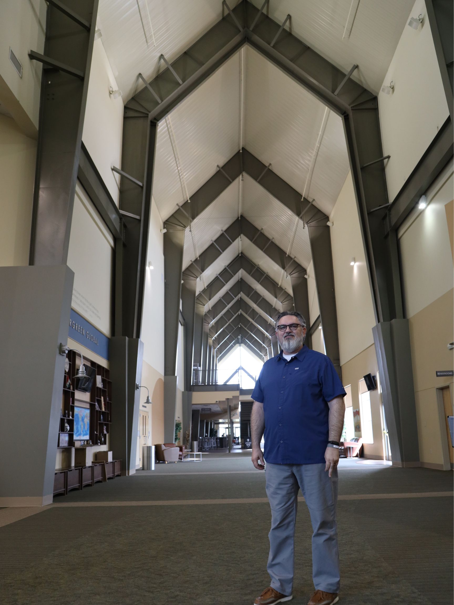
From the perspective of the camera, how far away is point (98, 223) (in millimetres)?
11188

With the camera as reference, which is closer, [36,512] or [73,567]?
[73,567]

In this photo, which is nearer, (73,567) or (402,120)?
(73,567)

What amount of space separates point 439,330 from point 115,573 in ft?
28.0

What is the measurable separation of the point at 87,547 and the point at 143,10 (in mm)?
11161

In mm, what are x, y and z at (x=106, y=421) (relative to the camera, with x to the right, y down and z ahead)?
(-2767, 2725, 11453)

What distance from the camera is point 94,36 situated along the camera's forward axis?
7.98 m

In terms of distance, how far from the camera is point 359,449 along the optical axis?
55.3 ft

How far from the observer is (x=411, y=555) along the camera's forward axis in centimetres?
339

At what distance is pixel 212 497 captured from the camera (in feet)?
22.8

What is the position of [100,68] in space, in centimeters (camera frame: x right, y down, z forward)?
(-284, -526, 1119)

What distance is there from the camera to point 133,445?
480 inches

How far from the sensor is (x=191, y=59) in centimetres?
1305

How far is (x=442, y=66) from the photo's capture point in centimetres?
719

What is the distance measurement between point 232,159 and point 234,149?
1.77ft

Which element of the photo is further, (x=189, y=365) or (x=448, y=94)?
(x=189, y=365)

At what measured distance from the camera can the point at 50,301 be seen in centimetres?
697

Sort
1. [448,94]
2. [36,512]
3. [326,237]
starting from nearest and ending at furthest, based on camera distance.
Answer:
[36,512] → [448,94] → [326,237]

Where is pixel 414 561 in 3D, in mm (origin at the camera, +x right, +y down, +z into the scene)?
(1216, 1678, 3234)

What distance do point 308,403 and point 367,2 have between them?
11.1m

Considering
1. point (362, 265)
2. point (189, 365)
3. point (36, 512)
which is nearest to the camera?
point (36, 512)

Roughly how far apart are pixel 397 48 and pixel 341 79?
69.3 inches

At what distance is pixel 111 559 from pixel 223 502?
3.09m
